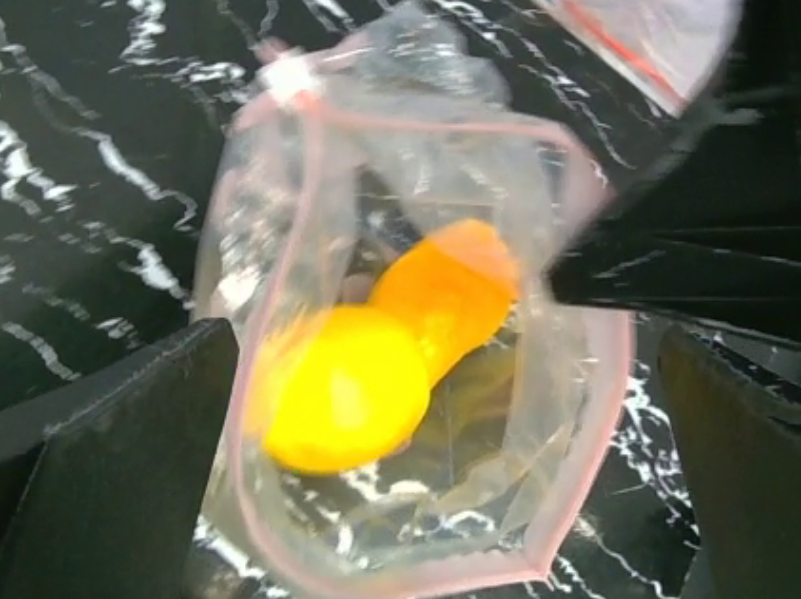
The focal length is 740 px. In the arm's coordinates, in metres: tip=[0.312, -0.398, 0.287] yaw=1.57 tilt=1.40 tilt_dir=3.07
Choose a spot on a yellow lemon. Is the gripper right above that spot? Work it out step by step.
Yellow lemon: pixel (341, 383)
Where the gripper would land: (252, 539)
Gap right in the image ≈ 0.009 m
Gap up in the image ≈ 0.038 m
Image right, in the arm's axes = (cos(yaw), sin(yaw)) = (cos(1.57), sin(1.57)) = (0.001, 1.000)
Image up, in the arm's axes = (-sin(yaw), cos(yaw)) = (-1.000, 0.001)
Move = gap right * image right + gap up * image up = 0.009 * (0.001, 1.000) + 0.038 * (-1.000, 0.001) = (-0.038, 0.009) m
Target = tip + move = (0.312, -0.398) + (-0.038, 0.009) = (0.274, -0.389) m
Distance to move = sqrt((-0.038)^2 + 0.009^2) = 0.039 m
Lined up (within 0.02 m)? 0.039 >= 0.02, so no
